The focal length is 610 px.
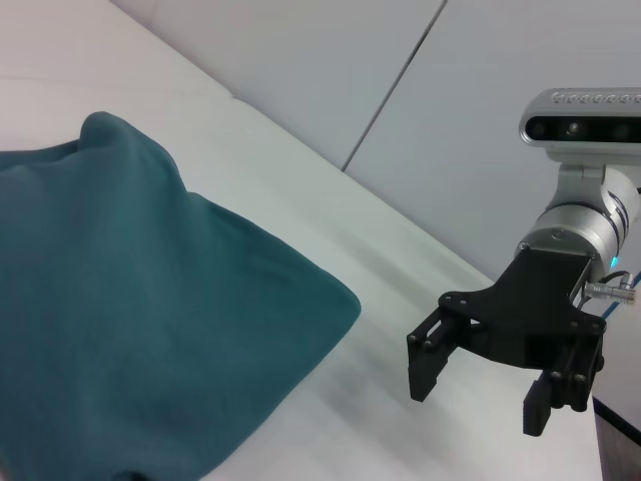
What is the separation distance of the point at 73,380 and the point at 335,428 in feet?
0.487

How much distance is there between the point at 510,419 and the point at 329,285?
176 millimetres

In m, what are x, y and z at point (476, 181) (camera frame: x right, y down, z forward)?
(0.204, -0.079, 0.767)

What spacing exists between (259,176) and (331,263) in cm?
14.4

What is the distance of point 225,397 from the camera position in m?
0.322

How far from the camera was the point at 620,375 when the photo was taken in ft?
2.513

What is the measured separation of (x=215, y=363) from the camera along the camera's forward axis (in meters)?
0.342

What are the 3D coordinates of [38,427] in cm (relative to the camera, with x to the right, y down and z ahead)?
(-11.1, 7.4, 24.8)

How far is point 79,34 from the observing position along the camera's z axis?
0.703 m

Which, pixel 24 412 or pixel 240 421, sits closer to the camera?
pixel 24 412

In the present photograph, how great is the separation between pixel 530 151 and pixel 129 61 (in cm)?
48.6

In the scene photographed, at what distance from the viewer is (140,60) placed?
750 millimetres

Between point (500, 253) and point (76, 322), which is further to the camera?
point (500, 253)

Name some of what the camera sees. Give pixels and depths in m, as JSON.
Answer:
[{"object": "pale paneled wall", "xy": [481, 120], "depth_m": 0.748}]

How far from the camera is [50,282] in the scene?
1.061 ft

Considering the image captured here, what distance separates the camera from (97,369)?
0.291 m

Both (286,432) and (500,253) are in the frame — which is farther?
(500,253)

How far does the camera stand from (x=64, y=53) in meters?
0.626
